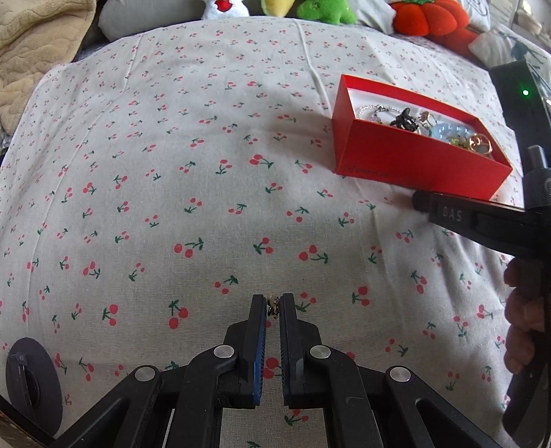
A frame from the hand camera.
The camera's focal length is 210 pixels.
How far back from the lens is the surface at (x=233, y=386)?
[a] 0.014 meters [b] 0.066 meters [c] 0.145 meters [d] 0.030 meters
b
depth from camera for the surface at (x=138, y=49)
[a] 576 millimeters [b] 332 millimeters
b
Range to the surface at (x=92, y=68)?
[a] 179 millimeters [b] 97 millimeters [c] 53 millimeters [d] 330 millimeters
d
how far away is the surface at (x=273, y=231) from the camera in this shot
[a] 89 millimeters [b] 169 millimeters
b
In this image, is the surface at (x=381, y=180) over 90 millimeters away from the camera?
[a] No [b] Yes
b
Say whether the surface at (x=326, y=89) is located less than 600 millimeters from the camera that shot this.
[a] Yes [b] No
a
